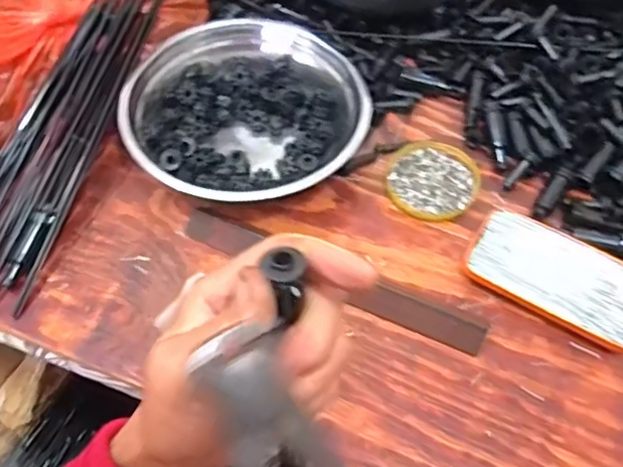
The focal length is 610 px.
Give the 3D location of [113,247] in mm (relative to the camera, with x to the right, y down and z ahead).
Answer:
(-181, 12, 545)

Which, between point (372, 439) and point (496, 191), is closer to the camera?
point (372, 439)

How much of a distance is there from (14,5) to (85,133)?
0.509ft

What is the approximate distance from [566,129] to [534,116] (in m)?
0.031

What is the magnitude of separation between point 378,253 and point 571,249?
6.33 inches

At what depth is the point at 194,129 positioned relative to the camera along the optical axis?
0.594m

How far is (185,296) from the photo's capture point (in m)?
0.269

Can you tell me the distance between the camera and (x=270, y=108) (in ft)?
1.949

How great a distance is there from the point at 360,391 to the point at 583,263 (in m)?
0.217

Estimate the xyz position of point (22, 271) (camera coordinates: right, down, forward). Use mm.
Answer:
(-248, 32, 510)

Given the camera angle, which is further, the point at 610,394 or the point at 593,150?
the point at 593,150

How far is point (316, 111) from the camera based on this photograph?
610 mm

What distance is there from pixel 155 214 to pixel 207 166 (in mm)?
68

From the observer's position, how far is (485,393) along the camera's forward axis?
47.2 centimetres

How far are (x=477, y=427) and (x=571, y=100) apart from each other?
33.2cm

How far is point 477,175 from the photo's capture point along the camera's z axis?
0.571m

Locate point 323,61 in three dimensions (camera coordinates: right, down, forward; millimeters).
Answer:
(11, -158, 559)

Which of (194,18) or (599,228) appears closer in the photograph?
(599,228)

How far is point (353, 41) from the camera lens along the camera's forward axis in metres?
0.663

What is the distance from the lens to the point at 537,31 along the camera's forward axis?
2.061 ft

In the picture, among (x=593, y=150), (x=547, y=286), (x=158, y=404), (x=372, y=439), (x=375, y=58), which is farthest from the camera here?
(x=375, y=58)

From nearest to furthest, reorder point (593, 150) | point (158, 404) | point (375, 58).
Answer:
1. point (158, 404)
2. point (593, 150)
3. point (375, 58)

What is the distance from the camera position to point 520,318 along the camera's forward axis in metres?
0.505
